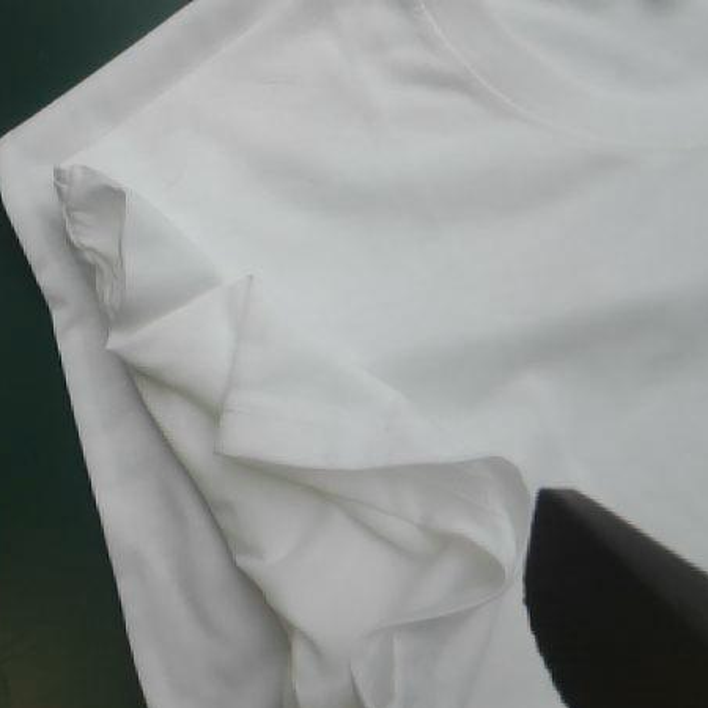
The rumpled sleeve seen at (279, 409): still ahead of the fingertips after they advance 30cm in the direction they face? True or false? false
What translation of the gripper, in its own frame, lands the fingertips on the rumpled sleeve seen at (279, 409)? 0.7cm to the right, then 3.8cm down, then 12.5cm forward
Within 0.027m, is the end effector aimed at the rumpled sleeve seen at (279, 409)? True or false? false
